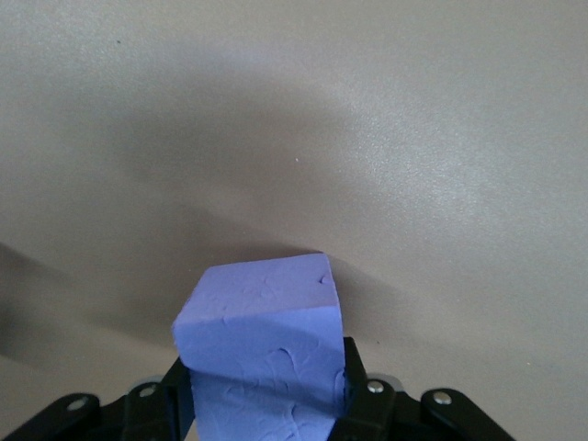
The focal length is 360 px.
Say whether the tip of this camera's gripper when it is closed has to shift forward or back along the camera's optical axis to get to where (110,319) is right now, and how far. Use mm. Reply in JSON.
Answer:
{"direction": "forward", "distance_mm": 23}

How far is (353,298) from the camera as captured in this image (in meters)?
0.179

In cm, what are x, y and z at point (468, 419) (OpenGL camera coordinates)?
(4.7, -5.4, -9.6)

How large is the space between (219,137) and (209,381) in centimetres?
10.4

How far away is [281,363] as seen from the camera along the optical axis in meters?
0.120

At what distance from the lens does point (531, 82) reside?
15.5 cm

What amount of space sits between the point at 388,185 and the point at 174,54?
114mm

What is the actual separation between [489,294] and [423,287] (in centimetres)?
3.3

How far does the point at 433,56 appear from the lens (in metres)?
0.154

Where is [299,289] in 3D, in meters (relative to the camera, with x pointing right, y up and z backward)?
(0.001, -0.025, -0.132)

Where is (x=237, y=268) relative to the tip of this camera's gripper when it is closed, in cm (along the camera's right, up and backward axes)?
(-1.7, 3.8, -0.2)

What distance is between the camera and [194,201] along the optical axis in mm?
171

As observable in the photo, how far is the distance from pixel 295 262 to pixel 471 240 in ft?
0.282

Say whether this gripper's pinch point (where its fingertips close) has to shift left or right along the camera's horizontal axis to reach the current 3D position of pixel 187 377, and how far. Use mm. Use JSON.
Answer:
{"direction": "left", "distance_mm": 28}

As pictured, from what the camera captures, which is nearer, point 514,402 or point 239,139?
point 239,139

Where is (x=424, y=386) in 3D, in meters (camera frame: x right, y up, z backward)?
(0.069, -0.088, -0.188)

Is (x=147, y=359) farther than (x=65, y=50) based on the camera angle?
Yes

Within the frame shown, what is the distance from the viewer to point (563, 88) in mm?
155

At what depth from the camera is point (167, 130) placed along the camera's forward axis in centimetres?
16.5

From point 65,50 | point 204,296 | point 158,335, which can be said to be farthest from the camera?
point 158,335

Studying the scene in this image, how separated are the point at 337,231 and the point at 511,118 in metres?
0.093

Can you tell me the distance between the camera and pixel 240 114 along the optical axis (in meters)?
0.162

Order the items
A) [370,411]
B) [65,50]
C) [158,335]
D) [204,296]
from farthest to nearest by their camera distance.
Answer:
[158,335] > [65,50] > [204,296] > [370,411]

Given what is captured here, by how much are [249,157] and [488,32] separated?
11.7cm

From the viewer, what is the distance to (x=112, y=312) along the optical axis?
18.6 centimetres

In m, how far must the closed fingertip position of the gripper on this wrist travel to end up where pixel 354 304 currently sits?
0.047

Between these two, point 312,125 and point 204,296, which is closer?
point 204,296
